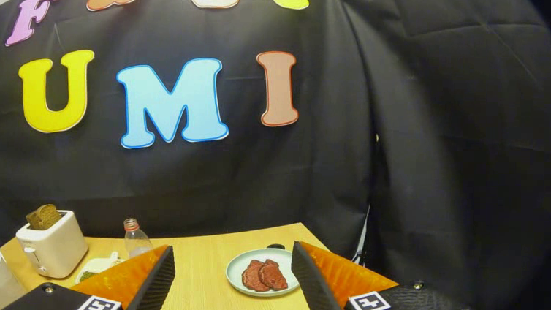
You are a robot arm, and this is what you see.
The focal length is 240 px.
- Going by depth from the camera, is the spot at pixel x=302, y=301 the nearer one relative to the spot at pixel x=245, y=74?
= Yep
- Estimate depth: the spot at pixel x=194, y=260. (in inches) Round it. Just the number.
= 22
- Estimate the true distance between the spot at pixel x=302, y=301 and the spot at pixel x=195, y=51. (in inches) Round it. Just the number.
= 34
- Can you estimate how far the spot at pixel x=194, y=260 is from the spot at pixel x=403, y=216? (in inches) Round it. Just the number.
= 26
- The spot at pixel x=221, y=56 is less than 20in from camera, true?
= Nope
